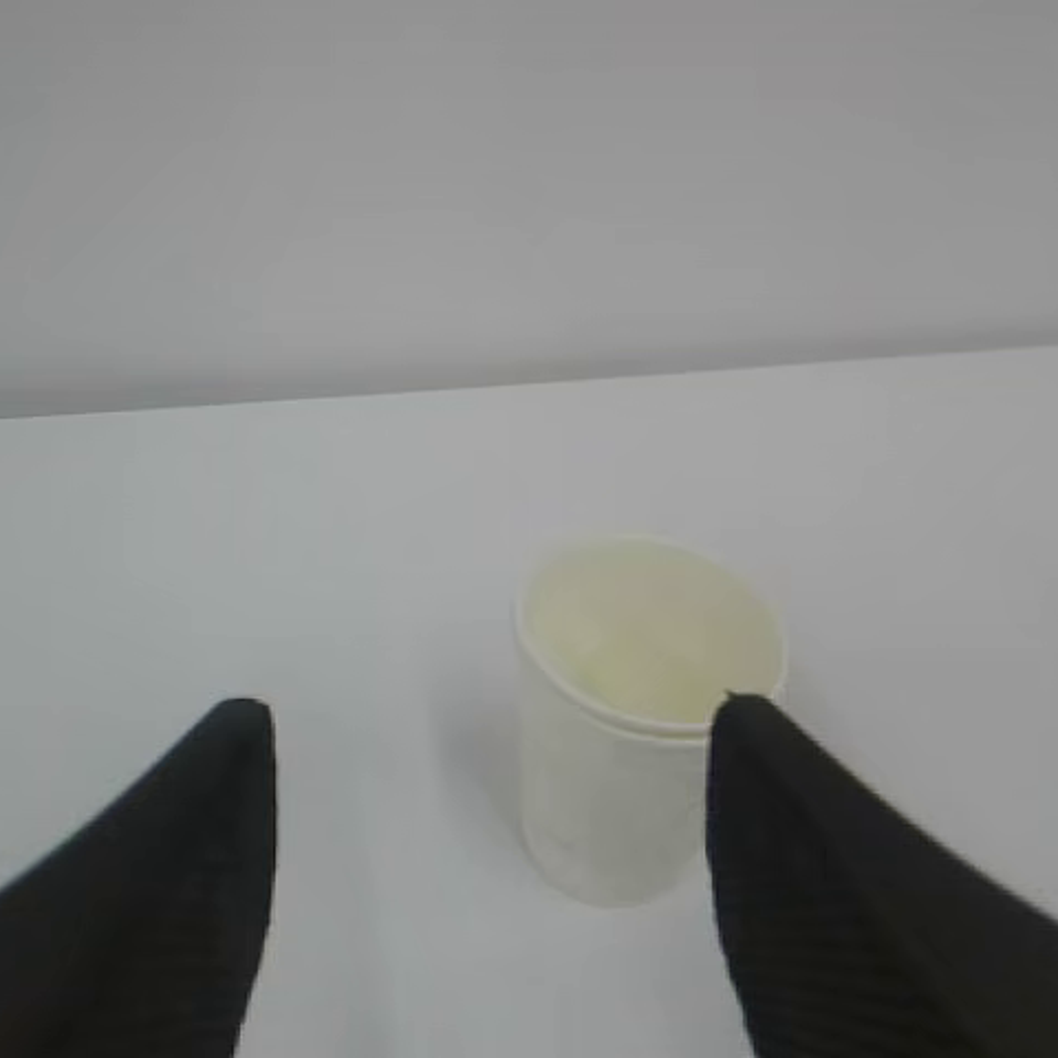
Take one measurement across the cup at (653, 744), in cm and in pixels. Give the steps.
Actual span ≈ 9.9 cm
Opposite edges: (648, 540), (657, 892)
Apparent span = √((657 − 648)² + (892 − 540)²) = 352 px
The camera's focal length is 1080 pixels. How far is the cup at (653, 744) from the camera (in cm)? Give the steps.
Depth = focal length × actual span ÷ apparent span = 1080 × 9.9 ÷ 352 = 30.4 cm
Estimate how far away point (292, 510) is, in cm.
44.9
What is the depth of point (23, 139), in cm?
43.9
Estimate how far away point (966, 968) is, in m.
0.069
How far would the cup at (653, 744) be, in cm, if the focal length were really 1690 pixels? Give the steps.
Depth = focal length × actual span ÷ apparent span = 1690 × 9.9 ÷ 352 = 47.5 cm
